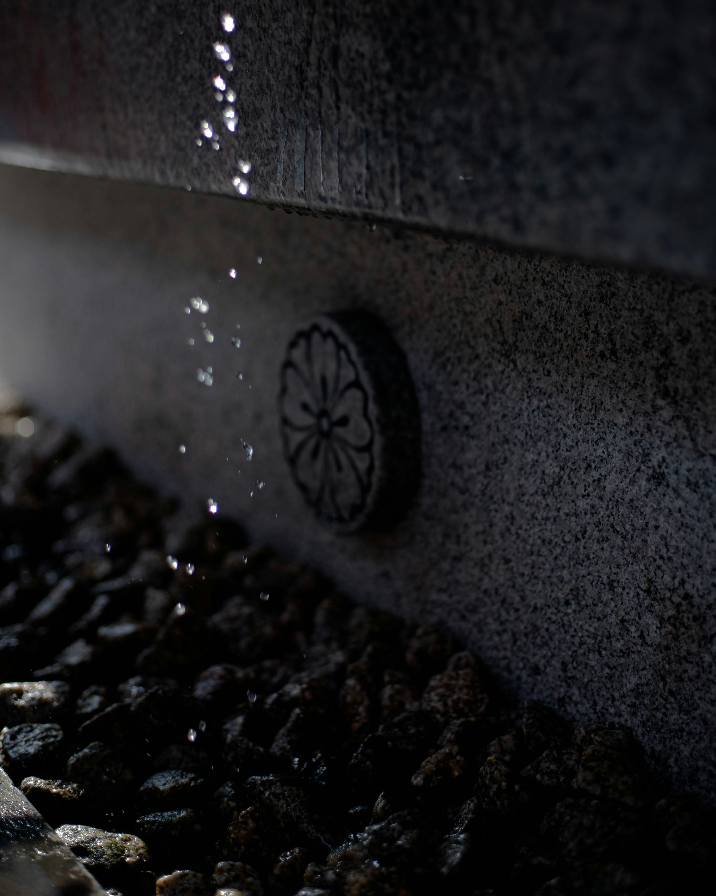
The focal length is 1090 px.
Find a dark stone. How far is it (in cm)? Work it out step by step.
Position in the image: (100, 773)
Edges: (75, 753), (126, 794)
Size in the image = sqrt((126 - 75)^2 + (794 - 753)^2) = 65 px
True size ≈ 3.2 cm
Depth = focal length * true size / size in the image = 1090 * 3.2 / 65 = 53.7 cm
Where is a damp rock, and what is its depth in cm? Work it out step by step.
Position in the image: (611, 776)
Edges: (579, 760), (649, 796)
Size in the image = sqrt((649 - 579)^2 + (796 - 760)^2) = 79 px
True size ≈ 3.4 cm
Depth = focal length * true size / size in the image = 1090 * 3.4 / 79 = 46.9 cm
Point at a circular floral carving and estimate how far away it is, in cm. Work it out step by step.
Position in the image: (328, 425)
Edges: (311, 324), (345, 527)
Size in the image = sqrt((345 - 311)^2 + (527 - 324)^2) = 206 px
True size ≈ 11.9 cm
Depth = focal length * true size / size in the image = 1090 * 11.9 / 206 = 63.0 cm
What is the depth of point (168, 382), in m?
0.845
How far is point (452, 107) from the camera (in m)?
0.410
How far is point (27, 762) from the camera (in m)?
0.538
